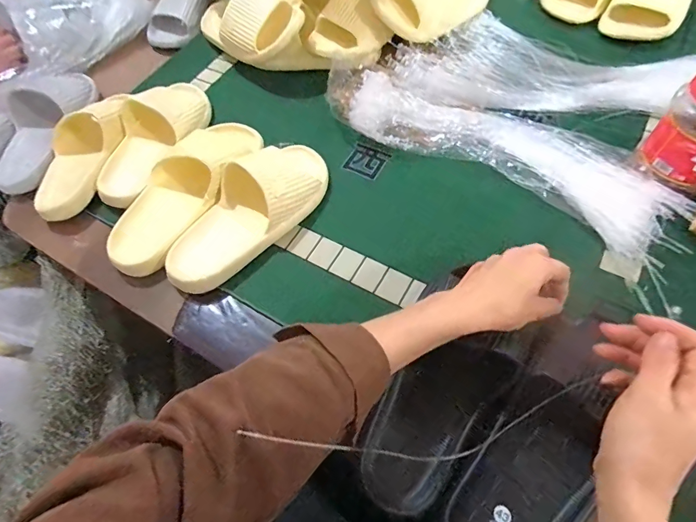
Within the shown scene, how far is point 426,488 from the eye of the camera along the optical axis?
0.352 metres

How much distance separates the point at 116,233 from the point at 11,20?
55.5 cm

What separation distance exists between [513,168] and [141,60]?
30.01 inches

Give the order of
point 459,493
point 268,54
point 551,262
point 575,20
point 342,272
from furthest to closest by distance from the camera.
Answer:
point 575,20 → point 268,54 → point 342,272 → point 551,262 → point 459,493

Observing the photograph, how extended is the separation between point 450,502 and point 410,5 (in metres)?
0.666

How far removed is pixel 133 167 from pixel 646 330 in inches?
24.16

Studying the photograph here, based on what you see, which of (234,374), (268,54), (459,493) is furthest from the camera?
(268,54)

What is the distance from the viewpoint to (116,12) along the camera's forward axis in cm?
78.8

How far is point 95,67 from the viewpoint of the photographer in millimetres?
773

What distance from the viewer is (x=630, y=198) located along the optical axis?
0.492m

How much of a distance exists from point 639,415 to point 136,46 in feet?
3.283

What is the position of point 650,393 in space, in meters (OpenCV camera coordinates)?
(0.203, 0.090, 0.293)

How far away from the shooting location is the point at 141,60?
826mm

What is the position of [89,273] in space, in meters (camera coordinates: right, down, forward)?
(-0.337, 0.017, 0.508)

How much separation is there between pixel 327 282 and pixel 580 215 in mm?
309

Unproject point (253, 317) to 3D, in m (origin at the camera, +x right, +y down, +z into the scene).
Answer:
(-0.113, 0.066, 0.474)

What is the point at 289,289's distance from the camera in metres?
0.486

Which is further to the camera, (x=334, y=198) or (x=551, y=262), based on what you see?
(x=334, y=198)

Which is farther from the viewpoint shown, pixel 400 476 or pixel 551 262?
pixel 551 262

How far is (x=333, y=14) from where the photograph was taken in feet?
2.200

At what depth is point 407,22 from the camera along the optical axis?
64.6 centimetres

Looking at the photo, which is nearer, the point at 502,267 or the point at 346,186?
the point at 502,267

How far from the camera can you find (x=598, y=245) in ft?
1.612
